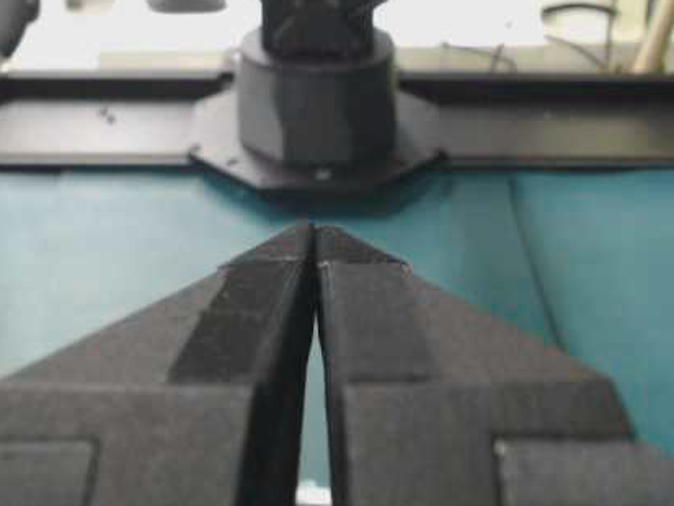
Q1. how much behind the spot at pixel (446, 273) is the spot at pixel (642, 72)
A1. 32.0 centimeters

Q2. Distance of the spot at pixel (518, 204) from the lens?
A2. 75.7 centimeters

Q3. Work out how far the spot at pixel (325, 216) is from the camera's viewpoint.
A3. 74.7 centimeters

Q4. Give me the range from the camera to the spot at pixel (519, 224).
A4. 73.3 centimeters

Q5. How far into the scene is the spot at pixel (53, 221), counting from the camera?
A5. 74.8 centimeters

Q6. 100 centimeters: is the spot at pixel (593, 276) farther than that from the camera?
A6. Nope

